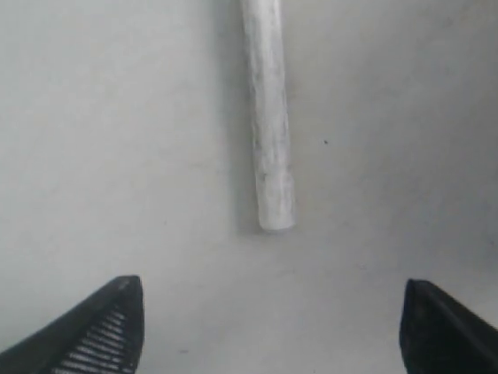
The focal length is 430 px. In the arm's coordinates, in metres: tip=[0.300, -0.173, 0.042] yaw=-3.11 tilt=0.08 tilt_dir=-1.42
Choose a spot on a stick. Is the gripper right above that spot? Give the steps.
Stick: at (281, 199)
Where the gripper would land: (278, 234)
Gap right in the image ≈ 0.001 m
Gap up in the image ≈ 0.016 m
Image right, in the arm's axes = (cos(yaw), sin(yaw)) = (cos(-3.11), sin(-3.11)) = (-1.000, -0.032)
Image up, in the arm's axes = (-sin(yaw), cos(yaw)) = (0.032, -1.000)
Move = gap right * image right + gap up * image up = 0.001 * (-1.000, -0.032) + 0.016 * (0.032, -1.000) = (0.000, -0.016) m
Goal = tip + move = (0.300, -0.173) + (0.000, -0.016) = (0.300, -0.189) m
Distance to move = sqrt(0.000^2 + (-0.016)^2) = 0.016 m
Lined up (within 0.02 m)? 0.016 < 0.02, so yes
